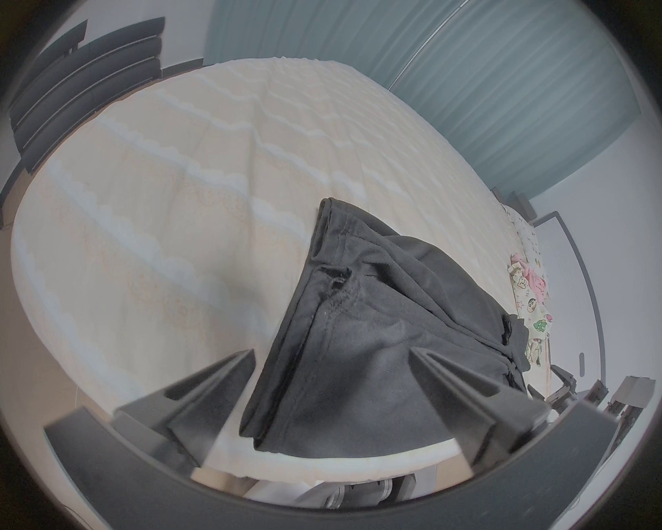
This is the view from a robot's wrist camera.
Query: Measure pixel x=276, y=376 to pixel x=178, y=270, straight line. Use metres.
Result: About 0.09m.
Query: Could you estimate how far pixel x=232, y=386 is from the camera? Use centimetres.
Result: About 7cm.
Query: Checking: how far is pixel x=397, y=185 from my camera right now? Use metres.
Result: About 0.25m.
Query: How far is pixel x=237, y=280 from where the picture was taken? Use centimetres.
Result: About 11cm.
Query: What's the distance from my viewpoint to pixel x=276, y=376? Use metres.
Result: About 0.09m.
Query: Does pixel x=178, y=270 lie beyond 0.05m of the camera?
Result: Yes.
